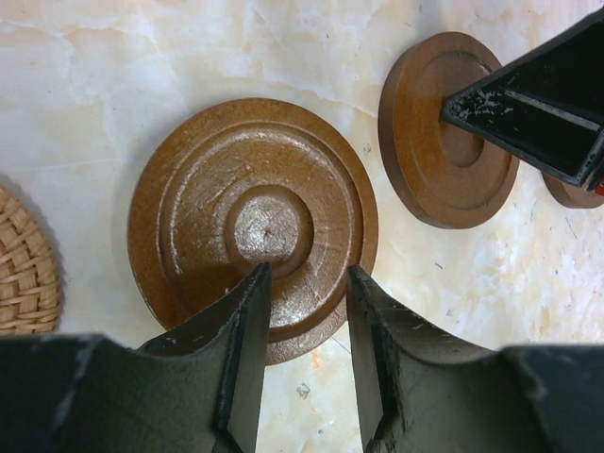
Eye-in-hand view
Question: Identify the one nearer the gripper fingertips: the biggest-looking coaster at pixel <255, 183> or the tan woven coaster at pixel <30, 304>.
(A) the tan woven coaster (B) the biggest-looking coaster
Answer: (B)

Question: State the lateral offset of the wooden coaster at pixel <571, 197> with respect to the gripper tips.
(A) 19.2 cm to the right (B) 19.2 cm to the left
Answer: (A)

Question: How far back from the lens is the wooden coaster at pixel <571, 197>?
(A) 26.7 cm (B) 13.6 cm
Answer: (A)

